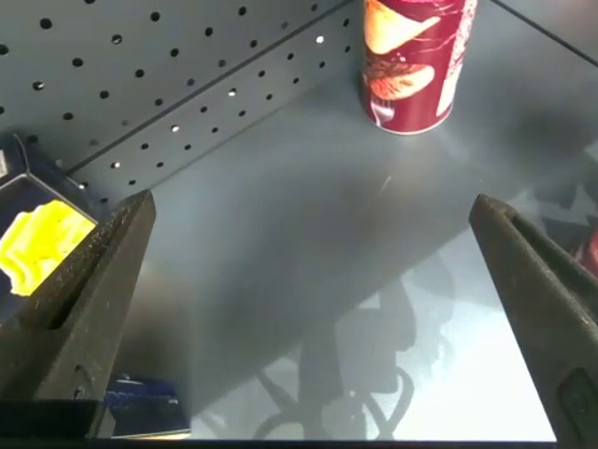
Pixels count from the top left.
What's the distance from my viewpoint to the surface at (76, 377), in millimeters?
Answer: Around 76 mm
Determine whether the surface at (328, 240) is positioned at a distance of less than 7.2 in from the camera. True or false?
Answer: False
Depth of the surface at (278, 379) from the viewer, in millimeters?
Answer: Around 220 mm
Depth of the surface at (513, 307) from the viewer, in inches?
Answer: Around 4.1 in
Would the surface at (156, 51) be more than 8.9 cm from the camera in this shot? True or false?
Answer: True
